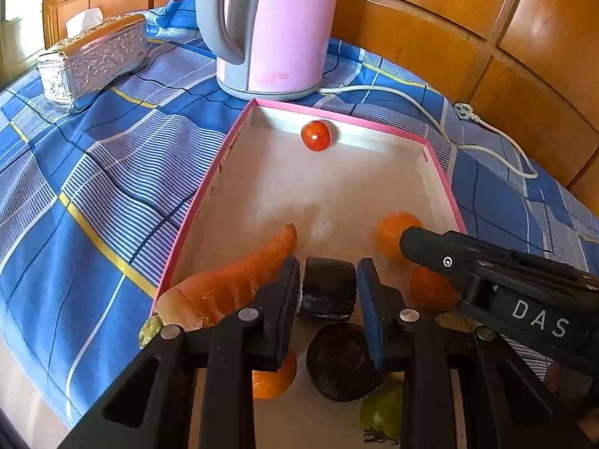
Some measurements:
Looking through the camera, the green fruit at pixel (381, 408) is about 8.9 cm away.
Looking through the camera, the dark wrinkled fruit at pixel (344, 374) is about 10.2 cm away.
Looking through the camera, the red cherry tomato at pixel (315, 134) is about 22.7 cm away.
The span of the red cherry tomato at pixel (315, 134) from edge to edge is 2.6 cm.
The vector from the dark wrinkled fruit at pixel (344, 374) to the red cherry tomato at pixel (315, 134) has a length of 18.9 cm.
